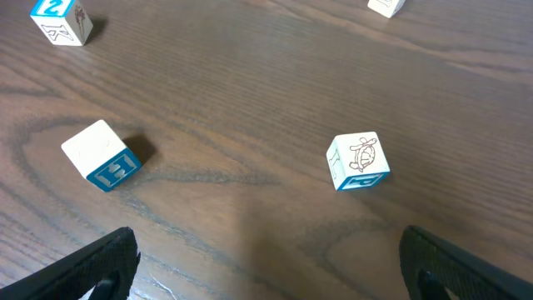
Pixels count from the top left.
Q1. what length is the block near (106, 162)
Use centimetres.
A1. 4.2 centimetres

